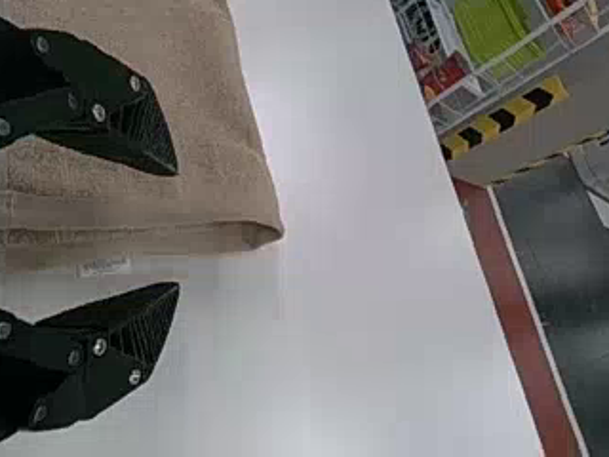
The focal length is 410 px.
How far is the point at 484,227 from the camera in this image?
9.327 feet

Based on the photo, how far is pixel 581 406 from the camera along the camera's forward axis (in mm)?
2741

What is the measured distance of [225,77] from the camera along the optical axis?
303 mm

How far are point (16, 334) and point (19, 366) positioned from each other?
1.4 cm

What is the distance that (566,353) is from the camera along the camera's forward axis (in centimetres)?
294.4

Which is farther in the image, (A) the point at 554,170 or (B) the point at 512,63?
(A) the point at 554,170

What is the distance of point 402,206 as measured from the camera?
0.462 m

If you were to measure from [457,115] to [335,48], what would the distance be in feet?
4.792

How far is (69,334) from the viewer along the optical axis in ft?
0.424

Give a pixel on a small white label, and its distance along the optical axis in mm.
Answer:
(105, 265), 228 mm

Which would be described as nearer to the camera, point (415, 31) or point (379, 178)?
point (379, 178)

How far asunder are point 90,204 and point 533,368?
114.85 inches

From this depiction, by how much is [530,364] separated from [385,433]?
2683 millimetres

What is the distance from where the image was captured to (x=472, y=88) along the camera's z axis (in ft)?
6.048

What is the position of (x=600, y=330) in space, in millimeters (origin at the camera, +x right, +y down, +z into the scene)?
(2710, 934, 3630)

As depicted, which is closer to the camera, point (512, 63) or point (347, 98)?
point (347, 98)

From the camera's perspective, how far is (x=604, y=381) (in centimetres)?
319.7

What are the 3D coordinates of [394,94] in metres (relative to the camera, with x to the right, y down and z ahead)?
(0.126, -0.186, 0.565)
